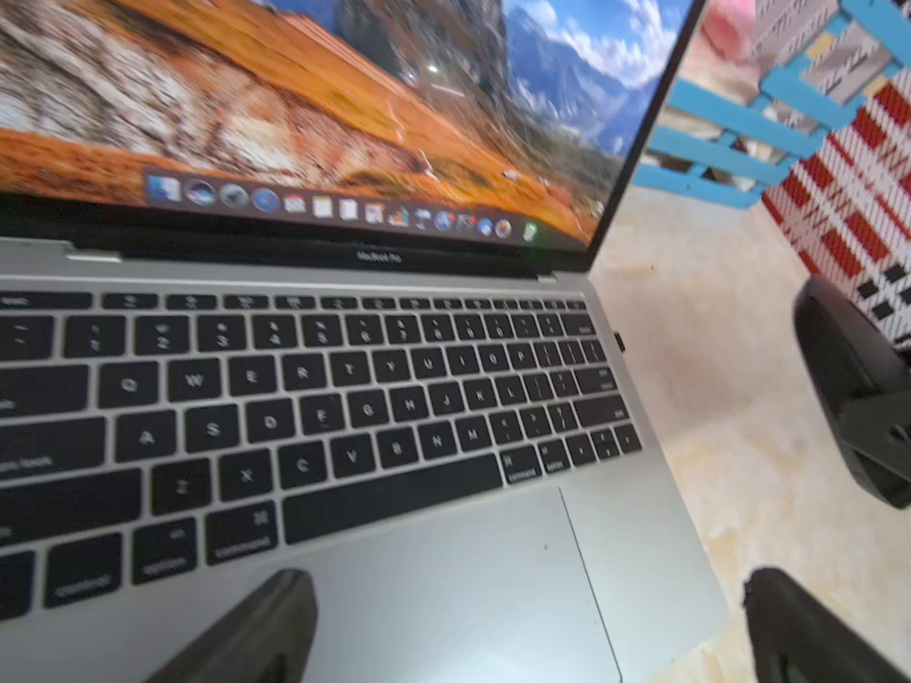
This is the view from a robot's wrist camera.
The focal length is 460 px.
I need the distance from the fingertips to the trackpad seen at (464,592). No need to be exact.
109 mm
